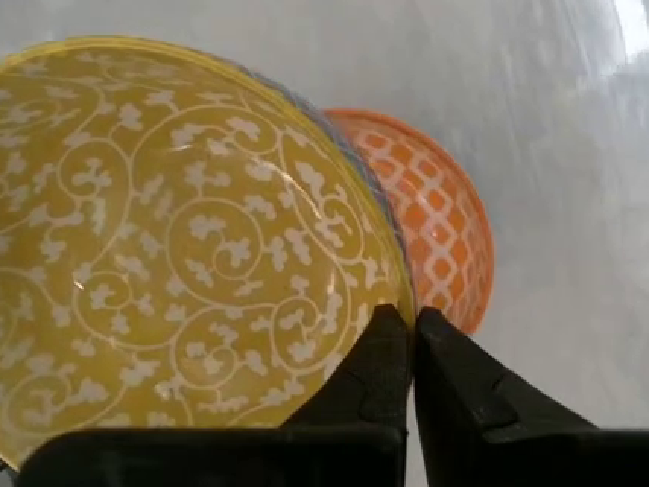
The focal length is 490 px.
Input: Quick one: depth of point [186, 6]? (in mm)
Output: The camera is 255 millimeters from point [186, 6].
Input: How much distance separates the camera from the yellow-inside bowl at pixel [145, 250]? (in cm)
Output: Close to 15.5 centimeters.
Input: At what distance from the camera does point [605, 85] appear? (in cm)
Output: It's roughly 20.6 centimeters from the lens.
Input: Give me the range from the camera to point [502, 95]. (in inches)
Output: It's roughly 8.7 inches from the lens.
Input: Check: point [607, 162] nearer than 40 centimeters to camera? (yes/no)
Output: Yes.
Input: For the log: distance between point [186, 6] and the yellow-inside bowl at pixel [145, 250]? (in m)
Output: Roughly 0.159 meters in a straight line.
